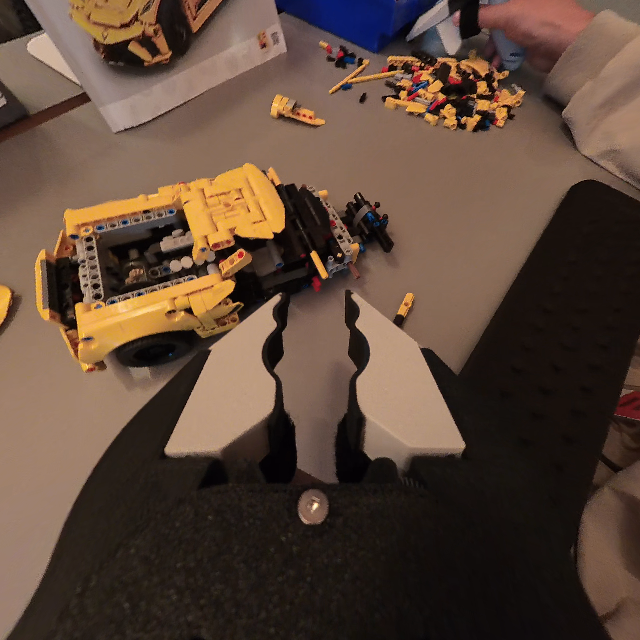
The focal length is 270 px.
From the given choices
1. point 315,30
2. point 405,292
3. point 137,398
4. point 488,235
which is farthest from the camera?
point 315,30

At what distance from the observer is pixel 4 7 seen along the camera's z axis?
4.536ft

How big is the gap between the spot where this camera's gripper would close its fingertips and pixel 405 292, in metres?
0.119

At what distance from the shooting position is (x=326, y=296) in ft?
0.775

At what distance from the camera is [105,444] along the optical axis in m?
0.182

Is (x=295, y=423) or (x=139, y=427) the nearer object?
(x=139, y=427)

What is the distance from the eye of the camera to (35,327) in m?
0.209

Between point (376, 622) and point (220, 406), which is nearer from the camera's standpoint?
point (376, 622)

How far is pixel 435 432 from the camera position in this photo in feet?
0.220

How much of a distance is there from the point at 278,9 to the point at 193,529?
66.2 centimetres

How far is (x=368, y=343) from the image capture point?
0.318ft

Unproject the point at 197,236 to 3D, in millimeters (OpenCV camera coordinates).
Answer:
(-76, -52, 168)

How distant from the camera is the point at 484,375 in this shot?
0.658 feet

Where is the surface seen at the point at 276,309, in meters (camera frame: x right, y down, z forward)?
(-0.019, -0.004, 0.117)

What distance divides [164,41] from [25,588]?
1.531 feet

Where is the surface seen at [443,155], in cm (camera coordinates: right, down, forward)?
(14.7, -19.6, 32.0)

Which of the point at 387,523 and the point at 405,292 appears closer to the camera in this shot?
the point at 387,523

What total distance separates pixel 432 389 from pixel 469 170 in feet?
1.093

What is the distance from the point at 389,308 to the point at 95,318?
209 mm

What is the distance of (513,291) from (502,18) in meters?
0.377

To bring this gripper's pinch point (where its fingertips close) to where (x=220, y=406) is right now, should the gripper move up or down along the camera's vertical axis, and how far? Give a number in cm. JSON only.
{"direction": "down", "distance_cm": 3.8}

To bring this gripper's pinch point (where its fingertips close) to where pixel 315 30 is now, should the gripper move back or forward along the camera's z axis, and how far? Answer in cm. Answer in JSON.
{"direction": "forward", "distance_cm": 26.2}

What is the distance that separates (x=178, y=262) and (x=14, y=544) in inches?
7.61

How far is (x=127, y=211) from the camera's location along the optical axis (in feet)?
0.639

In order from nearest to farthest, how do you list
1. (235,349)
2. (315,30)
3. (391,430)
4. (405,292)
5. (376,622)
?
(376,622) < (391,430) < (235,349) < (405,292) < (315,30)

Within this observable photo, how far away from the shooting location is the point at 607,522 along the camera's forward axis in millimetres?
180

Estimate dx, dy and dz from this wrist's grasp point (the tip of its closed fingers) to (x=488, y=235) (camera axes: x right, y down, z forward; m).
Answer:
(0.173, -0.072, 0.122)
